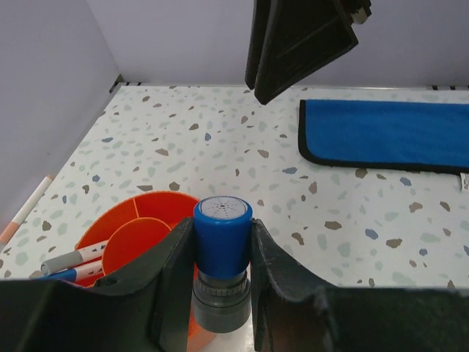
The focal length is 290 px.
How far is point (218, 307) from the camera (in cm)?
13.0
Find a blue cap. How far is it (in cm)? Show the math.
Position in the image: (222, 218)
Endpoints: (222, 196), (222, 279)
Span in the image = 279 − 196 = 83 px
Physical span ≈ 3.7 cm
Distance from the camera = focal length × physical span ÷ span in the image = 290 × 3.7 ÷ 83 = 12.9 cm
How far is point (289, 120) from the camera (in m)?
0.489
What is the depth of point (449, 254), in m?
0.319
